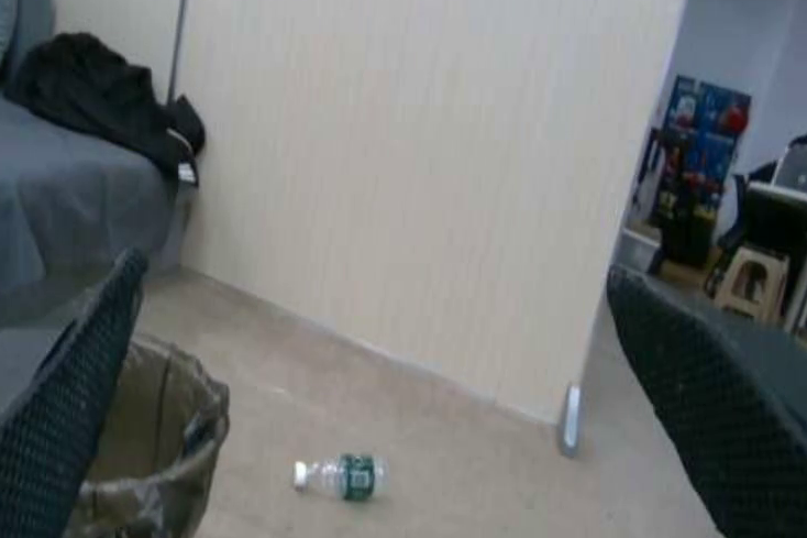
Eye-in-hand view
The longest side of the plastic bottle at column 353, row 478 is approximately 17.0 centimetres.
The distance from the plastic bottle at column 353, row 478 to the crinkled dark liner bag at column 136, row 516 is 57.9 centimetres.
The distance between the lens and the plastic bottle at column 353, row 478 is 97.1 centimetres.
